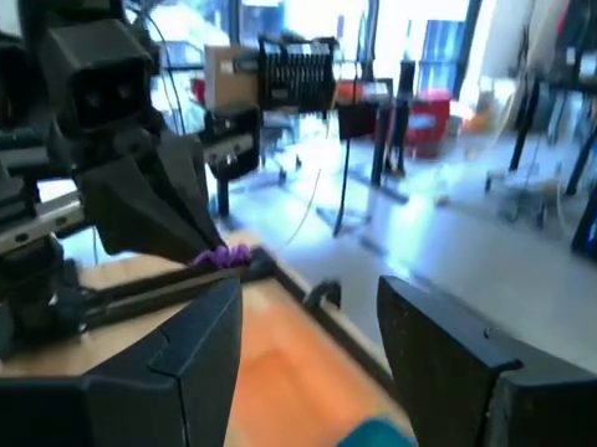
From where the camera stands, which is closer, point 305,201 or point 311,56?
point 311,56

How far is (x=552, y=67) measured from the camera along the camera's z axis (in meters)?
2.93

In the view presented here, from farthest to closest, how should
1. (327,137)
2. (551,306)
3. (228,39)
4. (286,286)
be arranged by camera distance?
(327,137), (228,39), (551,306), (286,286)

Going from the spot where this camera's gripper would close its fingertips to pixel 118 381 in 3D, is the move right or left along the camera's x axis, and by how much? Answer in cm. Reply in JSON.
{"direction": "left", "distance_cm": 2.3}

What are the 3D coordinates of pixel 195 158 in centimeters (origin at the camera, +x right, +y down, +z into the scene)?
(-6.1, -3.9, 23.7)

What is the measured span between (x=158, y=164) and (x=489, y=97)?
5.69m

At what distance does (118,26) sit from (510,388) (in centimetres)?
24.2

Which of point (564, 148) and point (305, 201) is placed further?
point (564, 148)

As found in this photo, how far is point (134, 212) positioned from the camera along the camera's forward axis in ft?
0.67

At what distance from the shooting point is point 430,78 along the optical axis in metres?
5.13

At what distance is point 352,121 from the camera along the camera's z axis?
3174mm

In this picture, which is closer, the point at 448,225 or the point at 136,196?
the point at 136,196

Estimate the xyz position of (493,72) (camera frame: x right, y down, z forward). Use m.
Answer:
(2.495, -1.945, 5.288)

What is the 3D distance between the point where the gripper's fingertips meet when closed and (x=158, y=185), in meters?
0.16

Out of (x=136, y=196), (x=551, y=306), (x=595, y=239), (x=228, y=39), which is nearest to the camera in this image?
(x=136, y=196)

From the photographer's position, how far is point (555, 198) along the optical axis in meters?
3.17

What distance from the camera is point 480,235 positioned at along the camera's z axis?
279.1 centimetres

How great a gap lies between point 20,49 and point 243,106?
159 millimetres

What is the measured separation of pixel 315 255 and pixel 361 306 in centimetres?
51.3

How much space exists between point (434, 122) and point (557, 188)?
1.51m

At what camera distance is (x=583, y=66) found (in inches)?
108.67

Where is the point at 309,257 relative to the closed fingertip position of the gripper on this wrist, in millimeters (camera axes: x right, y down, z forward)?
(55, 185, 2302)

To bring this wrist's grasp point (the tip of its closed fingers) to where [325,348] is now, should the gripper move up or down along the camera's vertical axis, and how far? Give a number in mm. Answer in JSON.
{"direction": "down", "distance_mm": 155}

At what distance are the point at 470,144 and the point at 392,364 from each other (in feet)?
16.96

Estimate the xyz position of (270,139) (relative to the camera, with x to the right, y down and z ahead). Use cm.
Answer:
(-25.6, -75.3, 361.3)

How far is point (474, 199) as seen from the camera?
334.0 centimetres

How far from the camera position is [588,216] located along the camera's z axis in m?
2.54
